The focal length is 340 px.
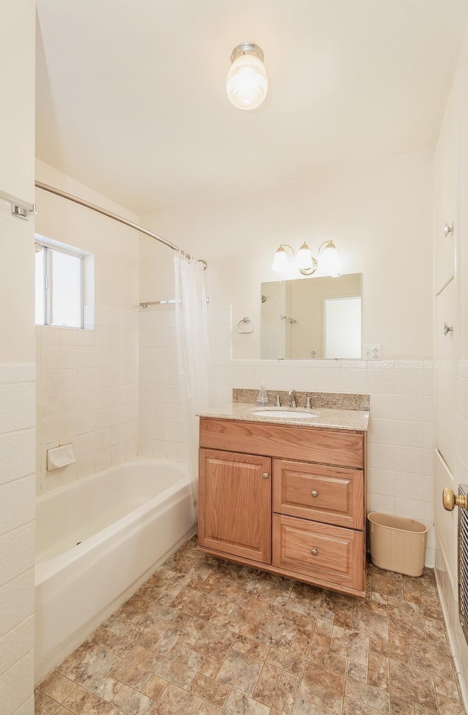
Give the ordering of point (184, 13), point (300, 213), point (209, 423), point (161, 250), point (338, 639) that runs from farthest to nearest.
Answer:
1. point (161, 250)
2. point (300, 213)
3. point (209, 423)
4. point (338, 639)
5. point (184, 13)

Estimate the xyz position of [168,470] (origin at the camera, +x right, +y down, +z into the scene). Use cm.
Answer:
(-50, 87, 262)

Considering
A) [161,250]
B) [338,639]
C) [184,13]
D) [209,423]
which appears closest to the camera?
[184,13]

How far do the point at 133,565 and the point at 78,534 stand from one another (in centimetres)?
64

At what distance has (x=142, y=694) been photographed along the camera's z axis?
4.01ft

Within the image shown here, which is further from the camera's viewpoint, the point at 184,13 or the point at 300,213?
the point at 300,213

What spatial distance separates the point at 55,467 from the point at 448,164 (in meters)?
2.65

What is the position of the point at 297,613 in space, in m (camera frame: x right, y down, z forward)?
(0.30, 1.22, 1.62)

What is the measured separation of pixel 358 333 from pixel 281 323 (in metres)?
0.52

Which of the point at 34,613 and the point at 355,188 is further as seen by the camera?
the point at 355,188

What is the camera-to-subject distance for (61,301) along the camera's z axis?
235 centimetres

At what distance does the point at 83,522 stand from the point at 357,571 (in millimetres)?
1702

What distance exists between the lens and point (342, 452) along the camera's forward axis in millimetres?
1645

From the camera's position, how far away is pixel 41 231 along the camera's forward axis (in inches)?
82.0

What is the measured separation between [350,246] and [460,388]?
4.17ft

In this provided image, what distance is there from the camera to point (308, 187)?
2305 mm

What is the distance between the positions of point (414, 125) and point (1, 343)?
7.11 ft

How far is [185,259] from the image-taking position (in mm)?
2352

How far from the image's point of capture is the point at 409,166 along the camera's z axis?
204 centimetres

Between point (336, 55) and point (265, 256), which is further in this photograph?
point (265, 256)

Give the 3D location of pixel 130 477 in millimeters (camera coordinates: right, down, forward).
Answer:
(-800, 930, 2635)

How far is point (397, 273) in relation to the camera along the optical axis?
208cm
